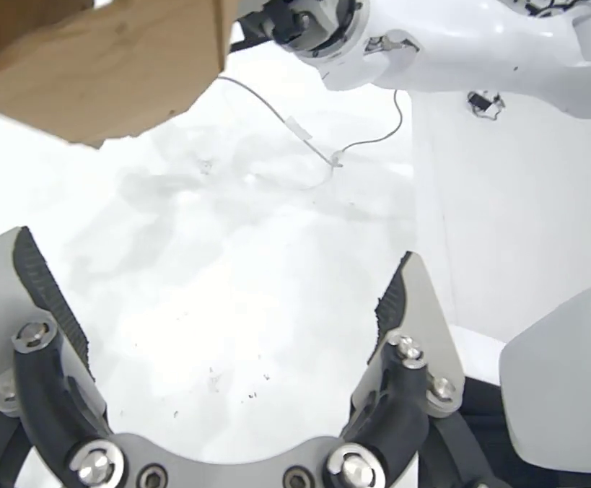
(1) Depth of the spot at (x=376, y=102) from the viewer, in millimetres? No need to be exact.
Solution: 642
(2) Need to know the nearer one: the spot at (x=84, y=382) or the spot at (x=404, y=157).
Solution: spot at (x=84, y=382)
(3) Now find how far the spot at (x=84, y=382) is from the spot at (x=468, y=276). In millimetres, please. No need to be exact.
Solution: 1683
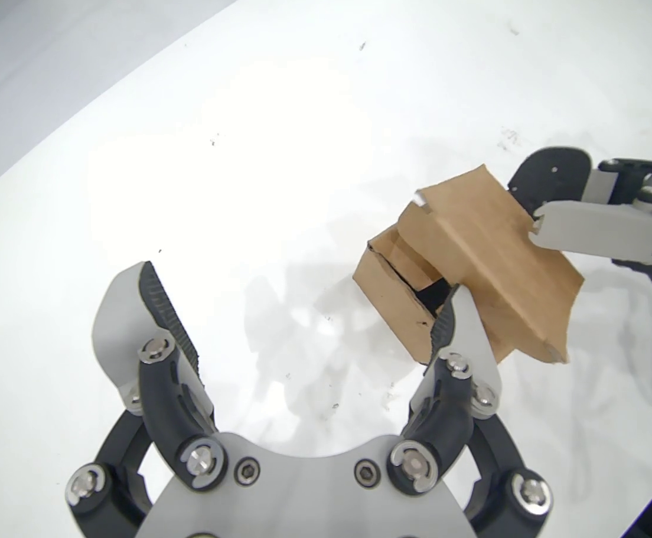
(4) Depth of the spot at (x=107, y=402) from the viewer, in millimetres? No need to be exact.
Solution: 203
(5) Need to know the nearer one: the spot at (x=551, y=466) or the spot at (x=403, y=121).
Solution: spot at (x=551, y=466)
(6) Now find how far the spot at (x=551, y=466) is from the spot at (x=211, y=289). In millimetres, please. No need to be exact.
Solution: 288
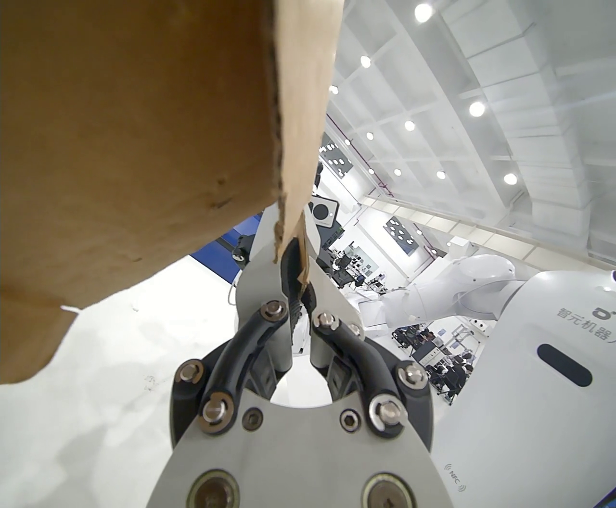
(7) Depth of the spot at (x=510, y=370) from the viewer, in millimetres? No need to be exact.
Solution: 330
(8) Need to know the nearer one: the spot at (x=396, y=191) or the spot at (x=366, y=11).
Solution: spot at (x=366, y=11)
(9) Now find how far the spot at (x=510, y=370) is from the spot at (x=409, y=275). In millimetres, please. No need to be exact.
Solution: 8364
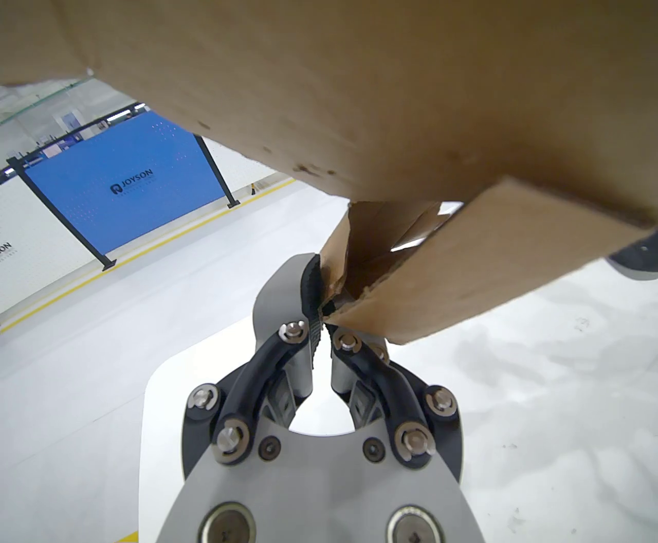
(10) Depth of the spot at (x=294, y=361) from the viewer, in millimetres? No need to be exact.
Solution: 88
(11) Need to know the nearer one: the spot at (x=140, y=227) or the spot at (x=171, y=464).
Solution: spot at (x=171, y=464)
(12) Now find how far the spot at (x=89, y=136) is from the spot at (x=171, y=464). In millimetres, please. No need to be exact.
Solution: 2755
